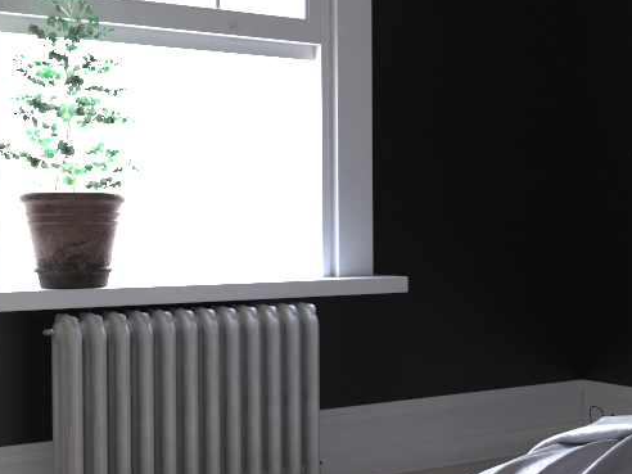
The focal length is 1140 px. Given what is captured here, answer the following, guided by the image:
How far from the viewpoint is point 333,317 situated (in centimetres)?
502

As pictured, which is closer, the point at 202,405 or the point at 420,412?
the point at 202,405

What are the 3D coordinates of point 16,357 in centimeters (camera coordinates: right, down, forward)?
(-110, 45, 432)

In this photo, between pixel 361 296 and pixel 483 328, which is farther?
pixel 483 328

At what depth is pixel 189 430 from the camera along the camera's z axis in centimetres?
426

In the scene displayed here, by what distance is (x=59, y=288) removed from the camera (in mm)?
4140

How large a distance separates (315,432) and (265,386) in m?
0.27

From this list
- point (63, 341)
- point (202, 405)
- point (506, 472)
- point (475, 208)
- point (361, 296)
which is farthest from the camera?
point (475, 208)

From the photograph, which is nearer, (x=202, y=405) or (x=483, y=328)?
(x=202, y=405)

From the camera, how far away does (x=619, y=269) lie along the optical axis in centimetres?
557

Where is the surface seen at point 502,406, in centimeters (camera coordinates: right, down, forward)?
(91, 83, 549)

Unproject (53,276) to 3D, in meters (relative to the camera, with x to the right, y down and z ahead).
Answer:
(-0.93, 0.14, 4.14)

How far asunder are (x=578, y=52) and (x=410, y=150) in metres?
1.20

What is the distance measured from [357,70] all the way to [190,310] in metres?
1.28

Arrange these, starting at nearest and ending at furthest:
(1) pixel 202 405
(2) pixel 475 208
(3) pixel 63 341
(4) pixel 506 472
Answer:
1. (4) pixel 506 472
2. (3) pixel 63 341
3. (1) pixel 202 405
4. (2) pixel 475 208

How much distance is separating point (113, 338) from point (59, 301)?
238 millimetres

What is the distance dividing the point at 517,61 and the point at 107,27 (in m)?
2.11

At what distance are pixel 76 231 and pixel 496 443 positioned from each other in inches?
94.5

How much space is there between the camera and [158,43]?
4533 mm

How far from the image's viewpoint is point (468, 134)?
5.40 m

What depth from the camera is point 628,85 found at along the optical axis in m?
5.50

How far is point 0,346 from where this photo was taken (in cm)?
429

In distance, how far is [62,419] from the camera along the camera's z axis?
4.12m
